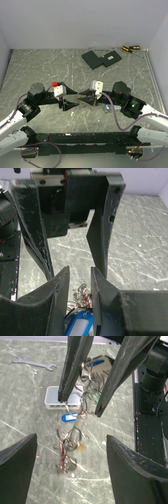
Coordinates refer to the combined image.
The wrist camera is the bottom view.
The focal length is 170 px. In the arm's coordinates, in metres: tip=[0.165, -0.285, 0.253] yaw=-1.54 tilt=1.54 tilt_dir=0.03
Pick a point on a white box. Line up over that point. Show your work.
White box: pixel (53, 398)
Where the gripper would land: (81, 499)
Offset right in the image ≈ -0.074 m
Offset up in the image ≈ 0.250 m
Image right, in the arm's axes = (cos(yaw), sin(yaw)) = (cos(-1.54), sin(-1.54)) = (0.031, -1.000)
Image up, in the arm's axes = (-sin(yaw), cos(yaw)) = (1.000, 0.031)
Move = offset right × image right + offset up × image up = -0.074 × (0.031, -1.000) + 0.250 × (1.000, 0.031) = (0.248, 0.082) m
New position = tip + move = (0.165, -0.285) + (0.248, 0.082) = (0.413, -0.203) m
Length of the move = √(0.248² + 0.082²) = 0.261 m
Already lined up (within 0.02 m)? 0.261 ≥ 0.02, so no
